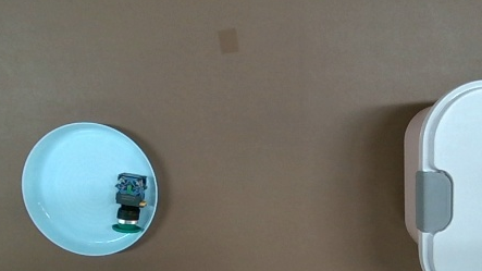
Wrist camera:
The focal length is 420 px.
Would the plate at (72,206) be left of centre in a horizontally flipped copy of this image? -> no
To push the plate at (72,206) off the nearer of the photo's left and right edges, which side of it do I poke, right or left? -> right
